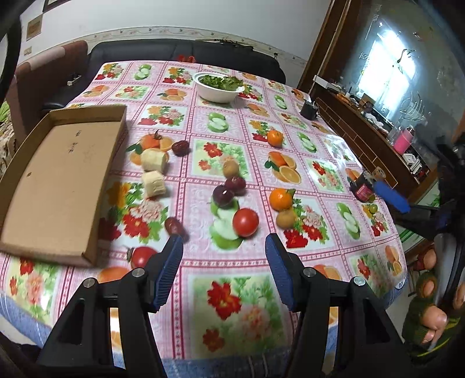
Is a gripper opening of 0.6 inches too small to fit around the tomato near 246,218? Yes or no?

Yes

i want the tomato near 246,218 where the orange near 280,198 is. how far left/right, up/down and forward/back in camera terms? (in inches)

right 2.1, up 0.8 and forward 1.5

